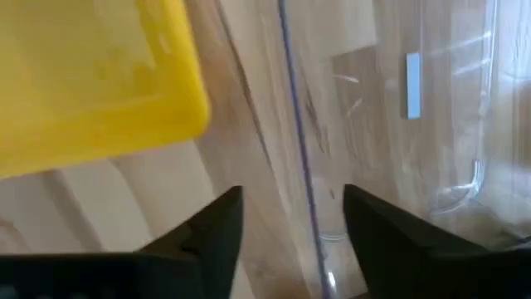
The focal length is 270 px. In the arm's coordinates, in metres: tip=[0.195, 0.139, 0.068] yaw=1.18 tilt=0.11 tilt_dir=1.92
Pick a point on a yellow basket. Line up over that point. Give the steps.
Yellow basket: at (92, 83)
Where the gripper would land: (274, 143)
Error right in the image ≈ -0.114 m
Error up in the image ≈ 0.042 m
Image right, in the arm's axes = (cos(yaw), sin(yaw)) = (cos(1.18), sin(1.18)) = (0.381, 0.925)
Image up, in the arm's axes = (-sin(yaw), cos(yaw)) = (-0.925, 0.381)
Move = error right * image right + error up * image up = -0.114 * (0.381, 0.925) + 0.042 * (-0.925, 0.381) = (-0.082, -0.089) m
Goal = tip + move = (0.195, 0.139) + (-0.082, -0.089) = (0.113, 0.050) m
Length of the move = sqrt((-0.082)^2 + (-0.089)^2) = 0.121 m
Lined up already (within 0.02 m)? 0.121 >= 0.02, so no
